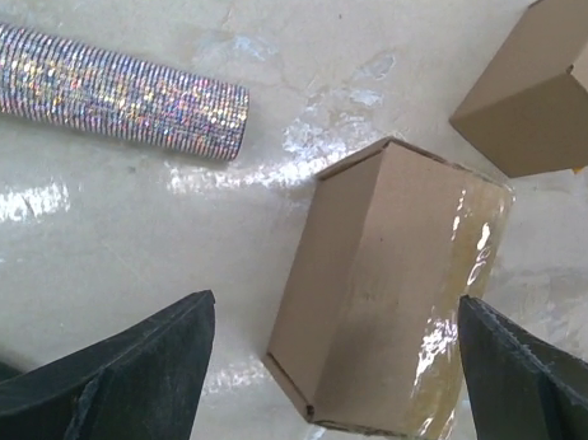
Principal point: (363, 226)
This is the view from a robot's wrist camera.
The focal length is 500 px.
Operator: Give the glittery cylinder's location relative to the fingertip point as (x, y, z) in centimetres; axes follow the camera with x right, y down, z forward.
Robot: -14.2, -9.0, 5.7
